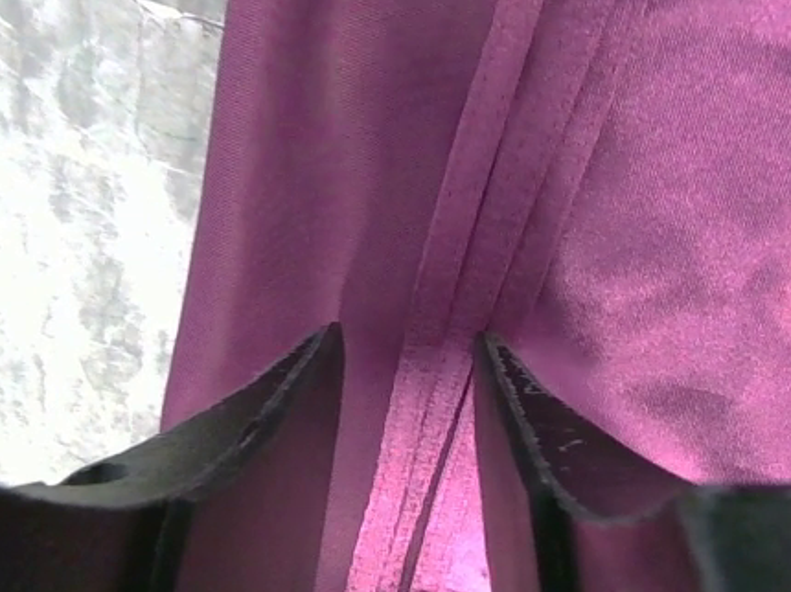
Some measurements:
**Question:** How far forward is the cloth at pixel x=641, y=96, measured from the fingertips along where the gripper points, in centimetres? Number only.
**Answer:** 2.9

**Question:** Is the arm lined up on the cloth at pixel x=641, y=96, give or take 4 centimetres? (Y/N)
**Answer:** N.

